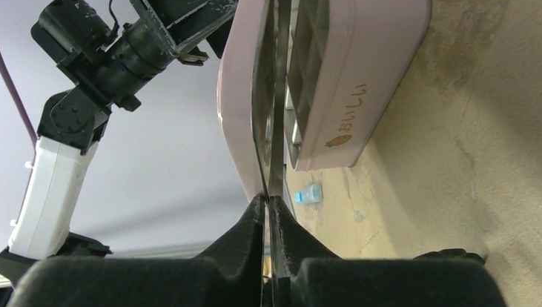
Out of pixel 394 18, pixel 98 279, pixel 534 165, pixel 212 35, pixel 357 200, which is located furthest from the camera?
pixel 212 35

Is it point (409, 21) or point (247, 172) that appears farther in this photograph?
point (409, 21)

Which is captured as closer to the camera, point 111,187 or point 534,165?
point 534,165

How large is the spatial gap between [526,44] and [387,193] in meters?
0.143

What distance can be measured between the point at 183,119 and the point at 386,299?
651mm

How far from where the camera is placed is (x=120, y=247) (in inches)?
33.79

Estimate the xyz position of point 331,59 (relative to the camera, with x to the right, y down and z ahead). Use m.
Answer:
(0.035, -0.054, 0.188)

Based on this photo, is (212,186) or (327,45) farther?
(212,186)

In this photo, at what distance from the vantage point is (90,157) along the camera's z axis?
41.7 cm

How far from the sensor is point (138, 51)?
1.173 ft

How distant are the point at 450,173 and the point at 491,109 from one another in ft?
0.138

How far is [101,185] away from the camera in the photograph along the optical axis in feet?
2.370

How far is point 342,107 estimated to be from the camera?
0.743 feet

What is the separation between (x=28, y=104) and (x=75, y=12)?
1.069 ft

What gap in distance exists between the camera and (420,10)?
17.4 cm

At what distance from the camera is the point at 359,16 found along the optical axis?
17.0 centimetres

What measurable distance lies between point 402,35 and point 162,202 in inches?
28.19

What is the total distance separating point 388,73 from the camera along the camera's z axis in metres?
0.204

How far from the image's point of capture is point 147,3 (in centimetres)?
30.3

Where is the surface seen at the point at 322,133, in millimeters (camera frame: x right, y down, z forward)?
(40, -15, 250)

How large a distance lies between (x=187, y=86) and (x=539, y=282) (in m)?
0.575

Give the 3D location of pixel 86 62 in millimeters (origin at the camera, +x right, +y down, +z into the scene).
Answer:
(-212, -104, 372)

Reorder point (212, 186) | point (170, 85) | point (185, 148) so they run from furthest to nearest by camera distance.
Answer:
point (212, 186)
point (185, 148)
point (170, 85)
